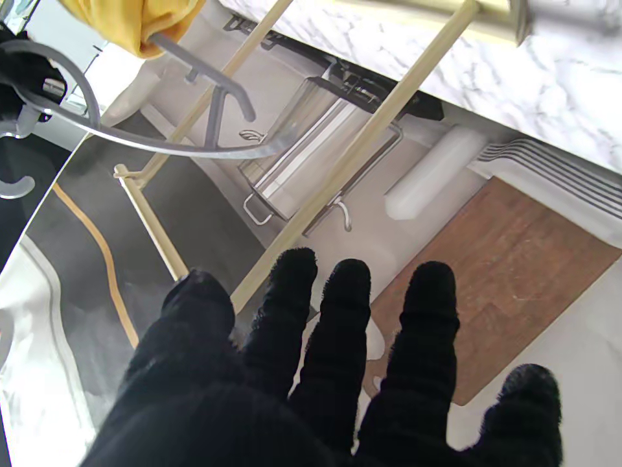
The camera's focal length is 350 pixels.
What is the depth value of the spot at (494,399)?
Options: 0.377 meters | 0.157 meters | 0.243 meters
0.377 meters
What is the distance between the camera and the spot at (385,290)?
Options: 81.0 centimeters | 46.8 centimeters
46.8 centimeters
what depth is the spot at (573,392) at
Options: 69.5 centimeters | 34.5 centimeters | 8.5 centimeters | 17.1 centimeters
34.5 centimeters
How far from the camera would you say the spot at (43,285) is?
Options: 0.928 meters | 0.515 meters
0.928 meters
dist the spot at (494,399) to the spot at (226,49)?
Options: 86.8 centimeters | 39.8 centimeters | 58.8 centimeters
86.8 centimeters
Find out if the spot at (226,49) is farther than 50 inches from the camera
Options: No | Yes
No
